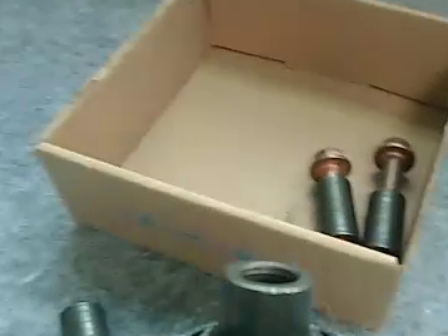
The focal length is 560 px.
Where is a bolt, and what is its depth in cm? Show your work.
Pixel: (330, 168)
Opposite edges: (317, 197), (350, 193)
Span in pixels = √((350 - 317)² + (197 - 193)²) = 33 px
Actual span ≈ 1.6 cm
Distance = focal length × actual span / span in pixels = 560 × 1.6 / 33 = 27.2 cm
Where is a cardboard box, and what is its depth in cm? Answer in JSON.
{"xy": [180, 153], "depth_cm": 29.7}
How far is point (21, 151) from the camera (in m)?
0.301
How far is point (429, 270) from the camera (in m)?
0.258
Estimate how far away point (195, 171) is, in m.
0.290
